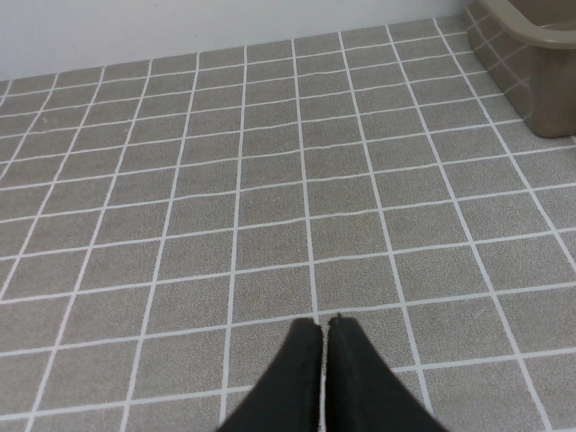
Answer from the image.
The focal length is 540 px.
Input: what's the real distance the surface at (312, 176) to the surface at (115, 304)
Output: 155 mm
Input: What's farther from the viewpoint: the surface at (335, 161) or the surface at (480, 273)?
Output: the surface at (335, 161)
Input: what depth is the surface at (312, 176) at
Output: 381 mm
